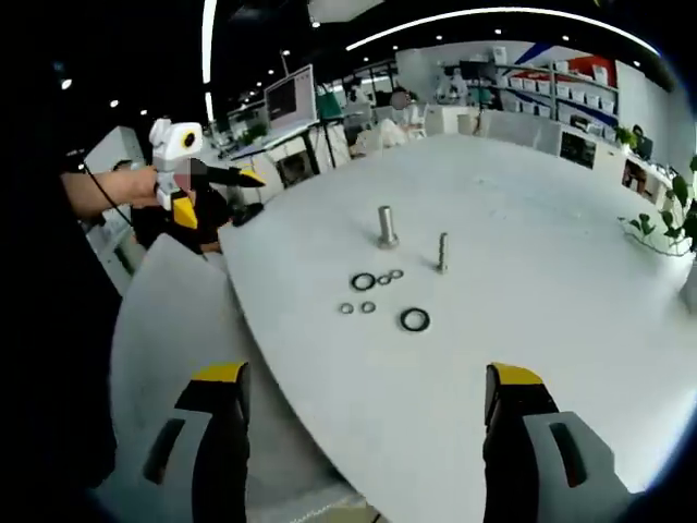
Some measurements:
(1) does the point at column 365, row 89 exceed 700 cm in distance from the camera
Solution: No.
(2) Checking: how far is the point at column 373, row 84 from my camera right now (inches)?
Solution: 128.1 in.
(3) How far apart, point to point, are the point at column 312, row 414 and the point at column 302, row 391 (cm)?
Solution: 2.8 cm.
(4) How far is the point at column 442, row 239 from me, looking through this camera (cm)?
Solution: 26.4 cm.
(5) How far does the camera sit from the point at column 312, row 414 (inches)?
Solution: 7.4 in.
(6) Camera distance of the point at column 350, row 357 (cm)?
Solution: 23.1 cm.
